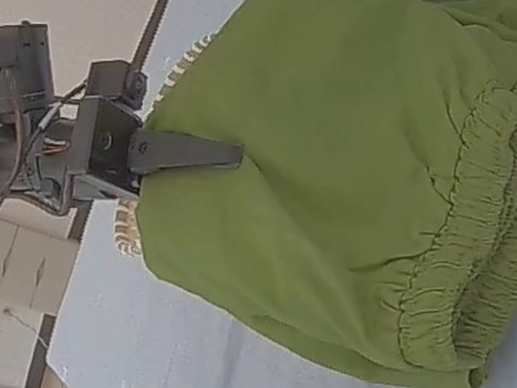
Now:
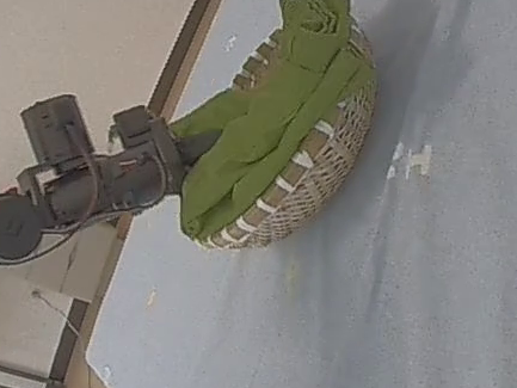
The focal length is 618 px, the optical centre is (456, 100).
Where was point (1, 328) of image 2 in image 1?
out of view
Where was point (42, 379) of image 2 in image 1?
out of view
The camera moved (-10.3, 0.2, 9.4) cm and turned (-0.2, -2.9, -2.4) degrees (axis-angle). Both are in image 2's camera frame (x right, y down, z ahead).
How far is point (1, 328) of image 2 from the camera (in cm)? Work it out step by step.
Match in image 1: out of view, so can't triangulate
Depth by eye ≈ 265.9 cm
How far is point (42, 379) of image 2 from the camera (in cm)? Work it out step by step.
Match in image 1: out of view, so can't triangulate
Depth by eye ≈ 277.0 cm
